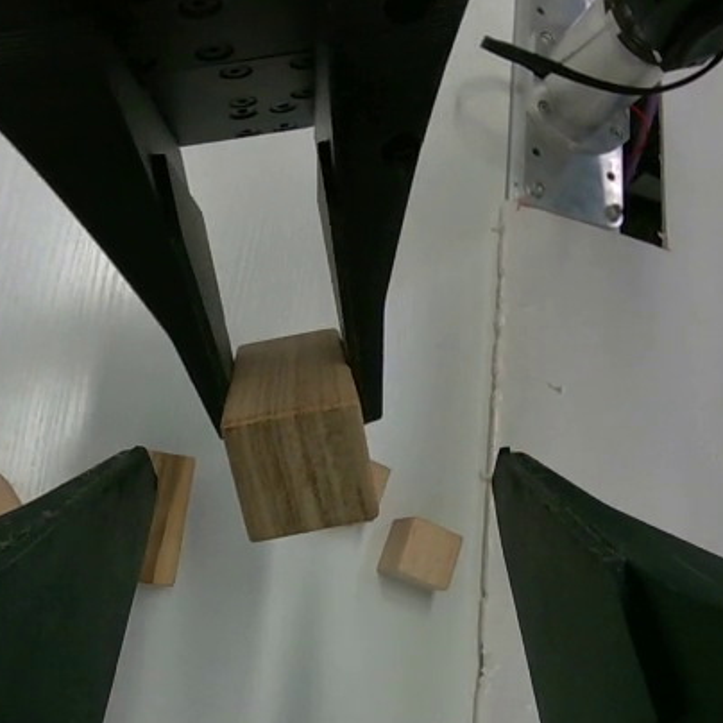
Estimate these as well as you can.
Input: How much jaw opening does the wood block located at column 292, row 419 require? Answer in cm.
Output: Around 3.0 centimeters across.
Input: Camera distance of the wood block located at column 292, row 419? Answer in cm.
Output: Estimated at 14.9 centimeters.
